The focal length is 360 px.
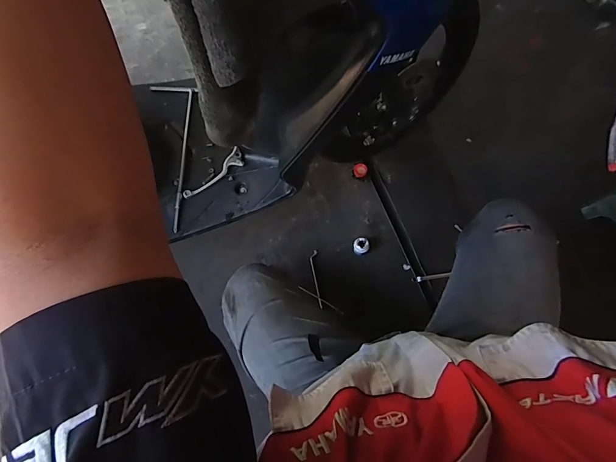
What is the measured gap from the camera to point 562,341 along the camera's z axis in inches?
10.58

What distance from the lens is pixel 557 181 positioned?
110.3cm

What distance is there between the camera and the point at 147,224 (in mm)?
193

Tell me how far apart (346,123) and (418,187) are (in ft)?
1.29

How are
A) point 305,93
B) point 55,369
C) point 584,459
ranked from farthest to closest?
point 305,93, point 584,459, point 55,369

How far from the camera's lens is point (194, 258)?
104.7cm

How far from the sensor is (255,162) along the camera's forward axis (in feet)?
2.74

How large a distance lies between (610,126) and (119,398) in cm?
145.7

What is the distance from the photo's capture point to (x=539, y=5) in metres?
1.17

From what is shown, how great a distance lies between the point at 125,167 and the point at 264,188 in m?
0.65

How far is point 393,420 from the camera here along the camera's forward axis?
0.816 feet

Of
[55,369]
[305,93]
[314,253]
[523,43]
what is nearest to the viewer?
[55,369]

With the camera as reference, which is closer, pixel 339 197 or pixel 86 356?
pixel 86 356

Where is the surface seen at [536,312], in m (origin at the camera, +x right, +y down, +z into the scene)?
(0.356, 0.128, 0.558)

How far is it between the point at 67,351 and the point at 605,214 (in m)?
1.25

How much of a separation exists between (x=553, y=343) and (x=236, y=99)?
1.335 ft

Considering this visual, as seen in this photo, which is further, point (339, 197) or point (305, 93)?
point (339, 197)

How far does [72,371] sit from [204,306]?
958 millimetres

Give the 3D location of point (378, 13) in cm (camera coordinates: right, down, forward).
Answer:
(7.8, -24.1, 39.6)

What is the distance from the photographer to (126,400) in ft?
0.48

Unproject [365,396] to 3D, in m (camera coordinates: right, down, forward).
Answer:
(0.045, 0.131, 0.283)

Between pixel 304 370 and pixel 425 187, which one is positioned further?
pixel 425 187

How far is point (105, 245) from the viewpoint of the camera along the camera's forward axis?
164 mm
